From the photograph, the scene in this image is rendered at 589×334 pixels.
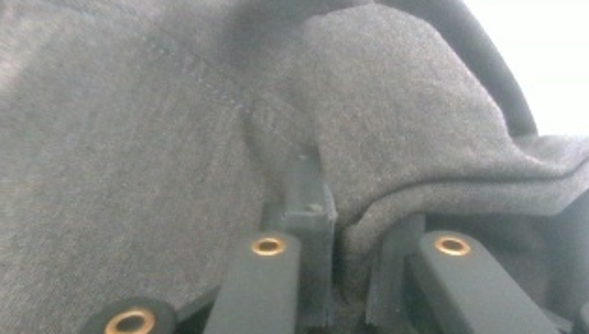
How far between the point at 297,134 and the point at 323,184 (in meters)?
0.023

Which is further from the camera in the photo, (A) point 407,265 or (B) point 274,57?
(B) point 274,57

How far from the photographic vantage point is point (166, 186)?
4.74 inches

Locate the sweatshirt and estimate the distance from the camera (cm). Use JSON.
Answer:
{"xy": [137, 115], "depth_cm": 12.9}

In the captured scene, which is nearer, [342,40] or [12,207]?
[342,40]

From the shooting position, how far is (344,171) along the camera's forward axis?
0.088 metres

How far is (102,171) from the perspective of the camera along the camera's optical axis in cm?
12.5

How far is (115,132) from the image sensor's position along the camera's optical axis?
129 mm

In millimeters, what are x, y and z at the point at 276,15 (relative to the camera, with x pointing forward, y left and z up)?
(112, 5, 42)

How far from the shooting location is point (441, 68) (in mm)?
89

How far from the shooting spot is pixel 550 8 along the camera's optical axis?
0.216m

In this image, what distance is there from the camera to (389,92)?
8.9cm

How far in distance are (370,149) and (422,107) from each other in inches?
0.56

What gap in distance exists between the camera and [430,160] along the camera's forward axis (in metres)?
0.081

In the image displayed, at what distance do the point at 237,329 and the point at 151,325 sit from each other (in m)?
0.014

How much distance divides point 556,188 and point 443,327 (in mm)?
40

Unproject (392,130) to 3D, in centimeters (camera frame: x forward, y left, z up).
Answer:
(8.6, -2.1, 0.8)

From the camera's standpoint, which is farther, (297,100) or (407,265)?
(297,100)
